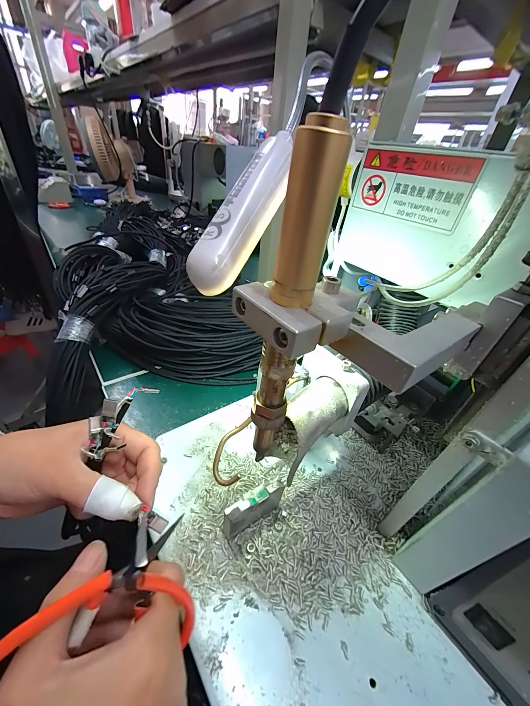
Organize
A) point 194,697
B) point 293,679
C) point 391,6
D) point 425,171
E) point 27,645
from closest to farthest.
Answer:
point 27,645 < point 293,679 < point 425,171 < point 194,697 < point 391,6

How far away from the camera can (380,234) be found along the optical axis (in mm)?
249

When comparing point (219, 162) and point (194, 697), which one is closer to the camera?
point (194, 697)

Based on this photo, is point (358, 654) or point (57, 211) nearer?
point (358, 654)

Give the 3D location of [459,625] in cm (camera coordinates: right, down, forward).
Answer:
(12.9, 18.1, 17.9)

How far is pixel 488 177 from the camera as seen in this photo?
0.576 feet

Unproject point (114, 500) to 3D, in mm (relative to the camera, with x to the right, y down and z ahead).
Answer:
(-88, 86, 157)

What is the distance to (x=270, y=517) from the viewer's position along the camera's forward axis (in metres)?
0.227

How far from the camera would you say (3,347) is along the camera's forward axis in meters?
1.484

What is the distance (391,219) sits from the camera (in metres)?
0.234

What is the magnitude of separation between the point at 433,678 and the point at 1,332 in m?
2.274

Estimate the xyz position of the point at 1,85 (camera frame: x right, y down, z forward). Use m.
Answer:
(-0.660, -0.669, 0.674)

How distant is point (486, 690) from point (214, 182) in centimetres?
143.6

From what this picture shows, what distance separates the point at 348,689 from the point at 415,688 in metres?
0.042

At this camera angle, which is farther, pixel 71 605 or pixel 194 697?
pixel 194 697

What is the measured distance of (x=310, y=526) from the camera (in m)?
0.227

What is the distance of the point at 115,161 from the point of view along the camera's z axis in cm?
131.6

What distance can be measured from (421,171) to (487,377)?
0.541 feet

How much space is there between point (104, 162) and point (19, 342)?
42.81 inches

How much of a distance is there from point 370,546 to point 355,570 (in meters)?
0.023

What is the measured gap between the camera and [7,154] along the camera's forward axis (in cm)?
74.0

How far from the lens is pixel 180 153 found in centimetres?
132.0

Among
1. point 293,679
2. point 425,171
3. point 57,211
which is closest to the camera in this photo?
point 293,679
